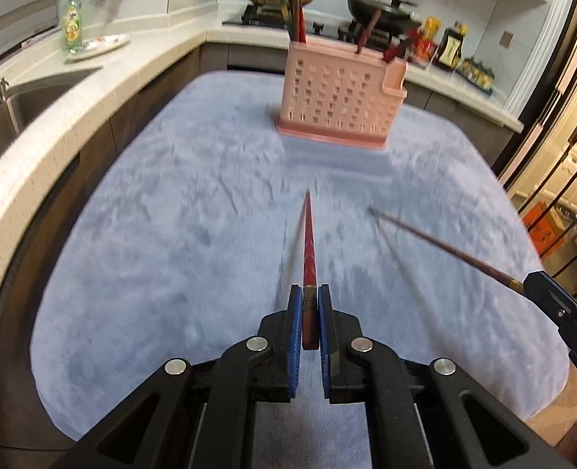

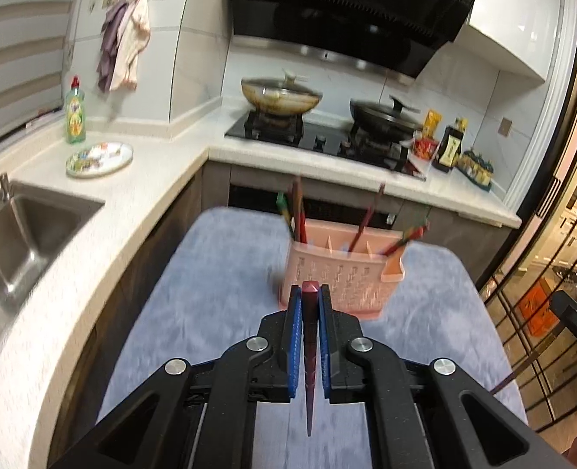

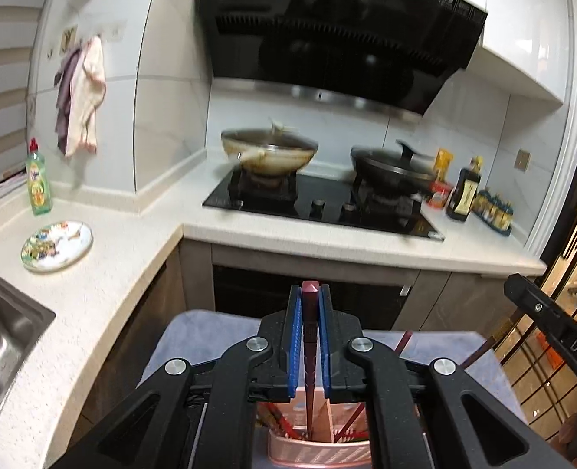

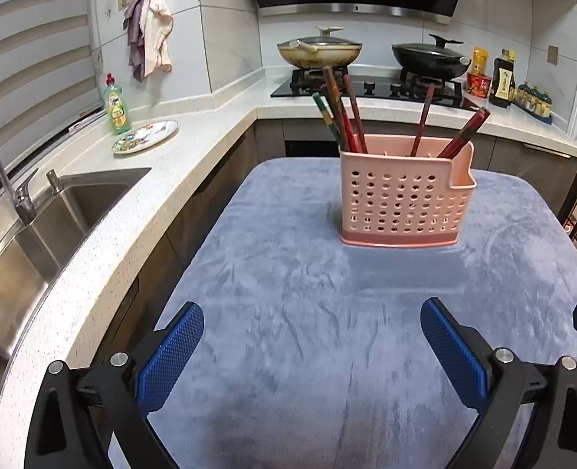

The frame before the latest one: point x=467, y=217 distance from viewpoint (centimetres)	101.4
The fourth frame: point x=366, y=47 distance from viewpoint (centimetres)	99.5
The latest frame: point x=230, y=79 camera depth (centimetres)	85.4
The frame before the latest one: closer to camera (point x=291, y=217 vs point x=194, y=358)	point x=194, y=358
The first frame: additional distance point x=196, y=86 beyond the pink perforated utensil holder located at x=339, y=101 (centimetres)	12.9
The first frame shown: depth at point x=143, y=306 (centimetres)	20.6
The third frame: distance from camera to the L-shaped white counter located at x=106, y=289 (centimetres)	39.9
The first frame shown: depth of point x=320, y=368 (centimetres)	19.7
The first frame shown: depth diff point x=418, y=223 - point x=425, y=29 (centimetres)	-62.3
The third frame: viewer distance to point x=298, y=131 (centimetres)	108.6
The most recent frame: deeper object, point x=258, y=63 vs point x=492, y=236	point x=258, y=63
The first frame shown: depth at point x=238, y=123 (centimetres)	39.7
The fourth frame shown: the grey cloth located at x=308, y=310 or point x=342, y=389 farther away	grey cloth located at x=308, y=310
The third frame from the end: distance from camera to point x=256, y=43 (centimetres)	100.5
